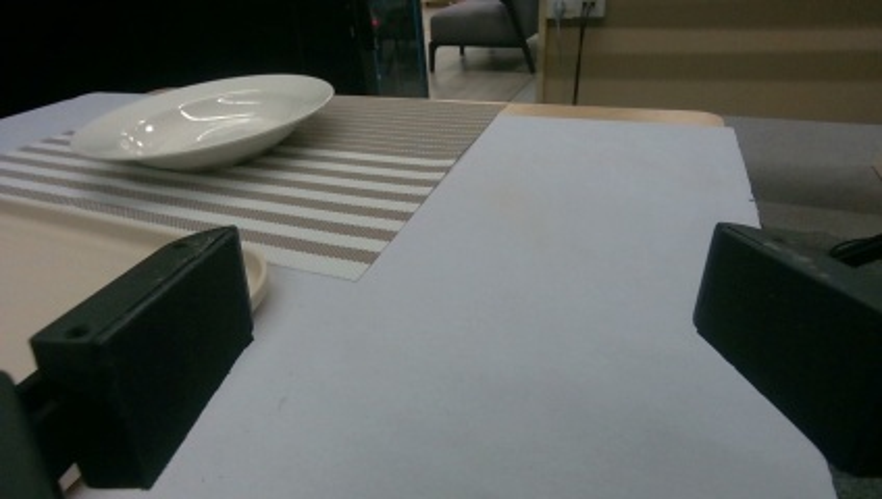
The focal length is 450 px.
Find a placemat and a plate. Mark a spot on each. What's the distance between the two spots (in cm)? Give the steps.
Placemat: at (319, 202), depth ≈ 31.0 cm
Plate: at (200, 127), depth ≈ 44.1 cm
Offset in the image plane ≈ 17.5 cm
Depth offset = 44.1 − 31.0 = 13.1 cm
Distance = √(offset in the image plane² + depth offset²) = √(17.5² + 13.1²) = 21.9 cm
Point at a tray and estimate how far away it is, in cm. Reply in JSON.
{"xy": [69, 248], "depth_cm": 27.7}
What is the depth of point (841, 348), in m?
0.061
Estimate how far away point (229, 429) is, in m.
0.167
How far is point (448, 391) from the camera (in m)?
0.172
